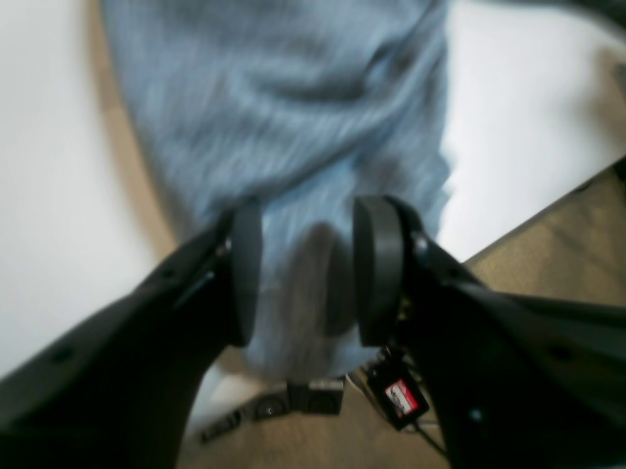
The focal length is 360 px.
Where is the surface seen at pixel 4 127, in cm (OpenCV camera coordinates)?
(-11.3, -3.9, 12.9)

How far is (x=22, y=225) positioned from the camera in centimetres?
12.8

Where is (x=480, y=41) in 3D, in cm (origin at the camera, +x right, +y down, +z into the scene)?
(8.5, -9.8, 17.9)

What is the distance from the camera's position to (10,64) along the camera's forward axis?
0.130 metres

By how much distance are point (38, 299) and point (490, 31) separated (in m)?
0.234

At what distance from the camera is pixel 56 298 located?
5.08 inches

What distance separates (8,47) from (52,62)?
1.7 centimetres

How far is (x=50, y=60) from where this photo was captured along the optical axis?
0.431 feet

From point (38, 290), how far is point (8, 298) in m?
0.011

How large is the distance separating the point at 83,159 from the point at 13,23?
56mm

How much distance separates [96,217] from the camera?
5.20 inches

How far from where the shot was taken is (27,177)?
0.129 metres

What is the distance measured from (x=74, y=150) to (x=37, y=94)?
2.4 centimetres

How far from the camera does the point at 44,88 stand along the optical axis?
0.132m

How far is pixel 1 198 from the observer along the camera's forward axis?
127mm

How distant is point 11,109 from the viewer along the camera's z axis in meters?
0.130

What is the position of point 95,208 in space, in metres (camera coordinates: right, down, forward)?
(-0.081, -0.010, 0.132)
